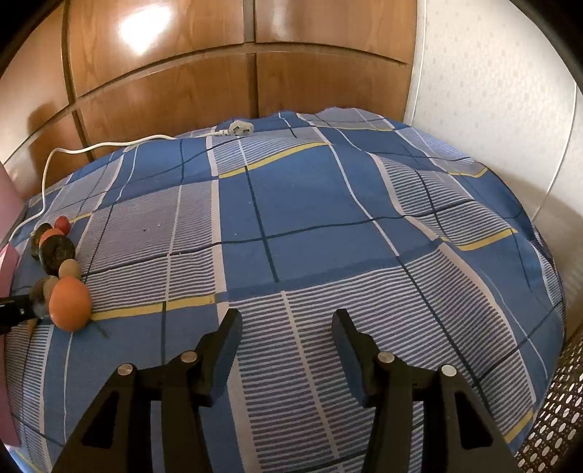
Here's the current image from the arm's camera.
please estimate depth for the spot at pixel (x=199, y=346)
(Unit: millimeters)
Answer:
approx. 82 millimeters
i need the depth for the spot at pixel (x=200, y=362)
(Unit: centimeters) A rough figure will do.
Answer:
approx. 7 centimeters
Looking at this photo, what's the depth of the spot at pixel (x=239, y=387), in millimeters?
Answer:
approx. 100 millimeters
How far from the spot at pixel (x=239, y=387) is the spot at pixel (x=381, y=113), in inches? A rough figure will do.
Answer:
approx. 24 inches
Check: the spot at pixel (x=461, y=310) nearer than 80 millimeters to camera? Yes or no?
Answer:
no
